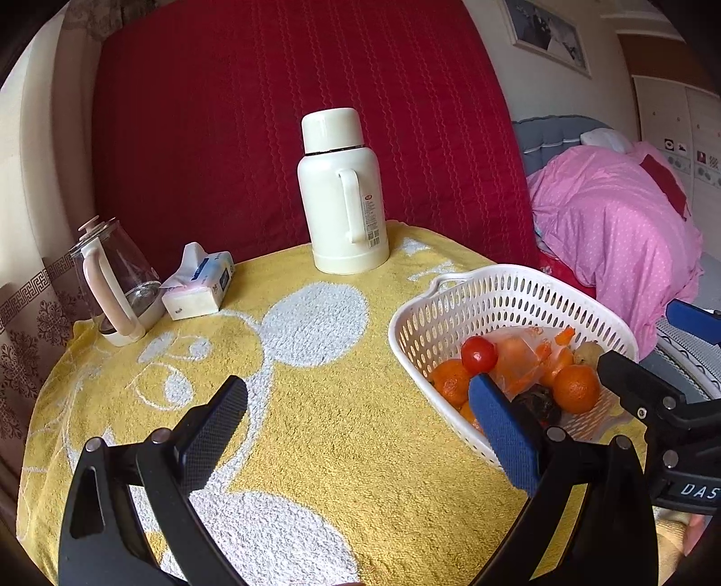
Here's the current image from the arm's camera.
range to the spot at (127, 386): 24.8 cm.
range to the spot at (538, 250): 108.3 cm.
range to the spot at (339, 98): 78.0 cm.
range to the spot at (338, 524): 13.3 cm.
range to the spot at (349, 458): 17.7 cm.
